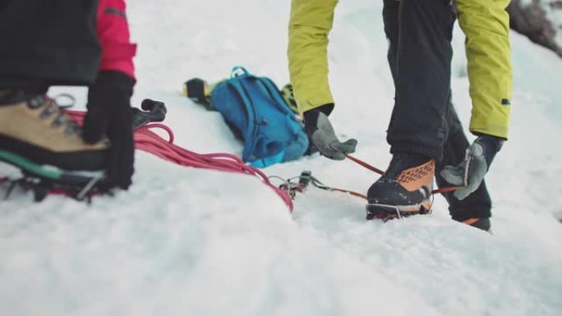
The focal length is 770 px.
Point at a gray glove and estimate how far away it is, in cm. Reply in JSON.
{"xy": [472, 166], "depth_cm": 203.6}
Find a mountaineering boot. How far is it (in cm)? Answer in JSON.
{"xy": [403, 188], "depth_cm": 203.4}
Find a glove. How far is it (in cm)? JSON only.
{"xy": [112, 123], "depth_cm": 155.8}
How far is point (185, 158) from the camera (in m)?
2.007
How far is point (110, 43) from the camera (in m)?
1.575
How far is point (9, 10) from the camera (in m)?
1.471
